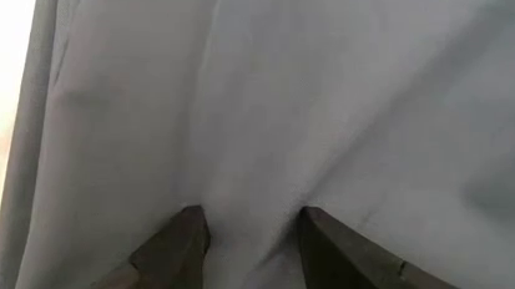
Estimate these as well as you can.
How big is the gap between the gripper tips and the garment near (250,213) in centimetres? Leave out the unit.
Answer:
0.4
